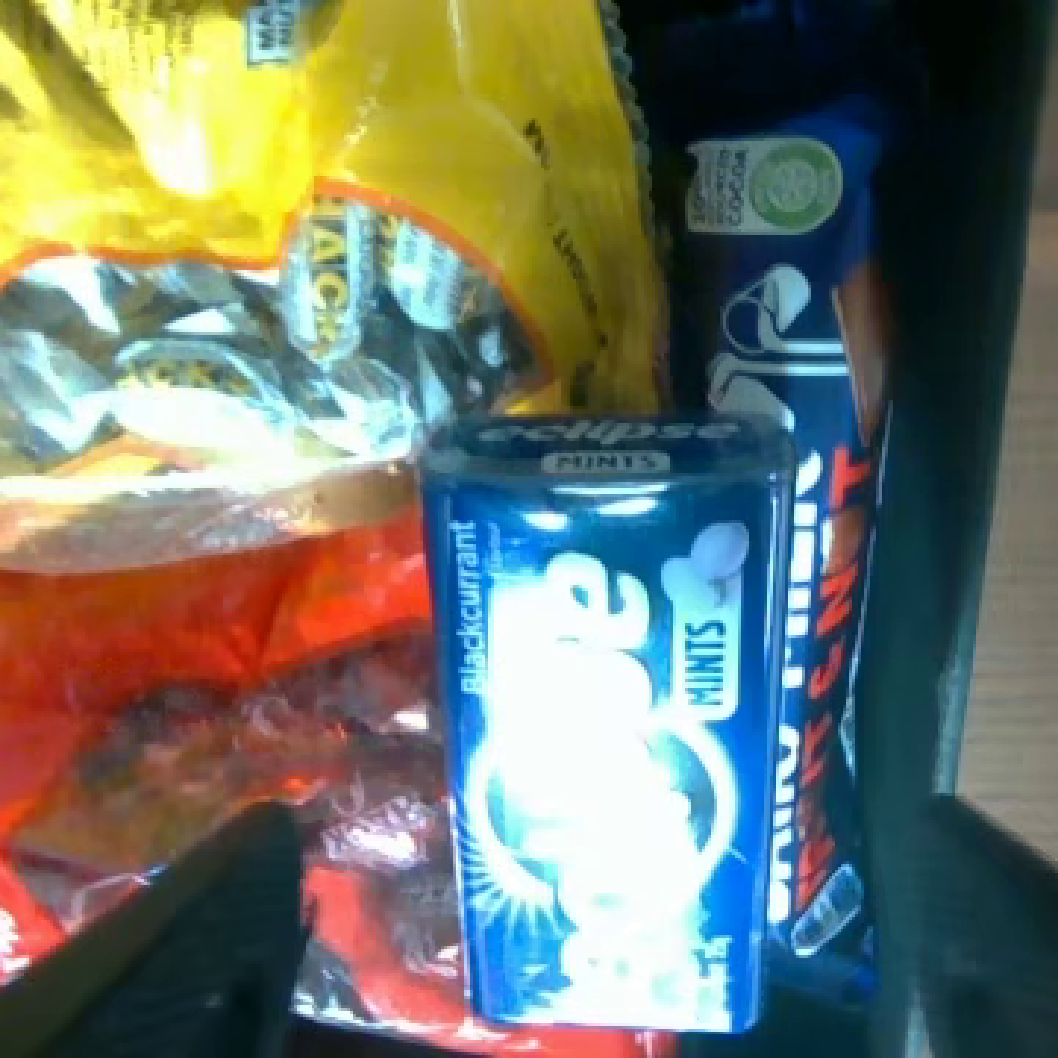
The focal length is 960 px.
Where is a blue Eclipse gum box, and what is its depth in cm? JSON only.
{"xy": [603, 518], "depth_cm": 10.0}
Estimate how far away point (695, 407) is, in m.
0.12
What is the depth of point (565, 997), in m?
0.12
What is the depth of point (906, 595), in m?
0.12
